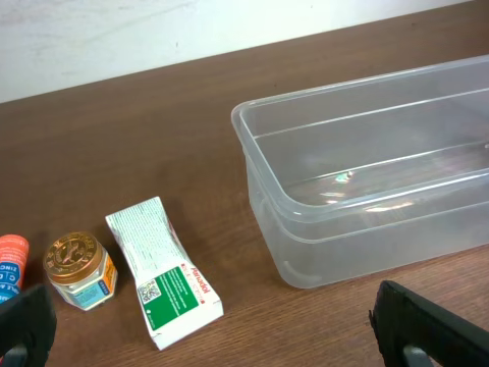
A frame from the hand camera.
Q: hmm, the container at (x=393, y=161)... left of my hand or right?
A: To reach the container at (x=393, y=161), the hand has to go right.
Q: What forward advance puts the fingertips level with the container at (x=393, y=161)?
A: The forward offset of the container at (x=393, y=161) from the gripper's fingertips along the gripper's axis is 0.254m.
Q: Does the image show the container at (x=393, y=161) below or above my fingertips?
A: The container at (x=393, y=161) appears above the fingertips in the image.
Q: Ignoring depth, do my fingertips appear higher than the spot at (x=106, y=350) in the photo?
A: Yes.
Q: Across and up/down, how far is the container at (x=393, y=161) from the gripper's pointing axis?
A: In the gripper's own frame, pointing the fingers straight at the container at (x=393, y=161) calls for a shift of 0.187m to the right and 0.060m down.
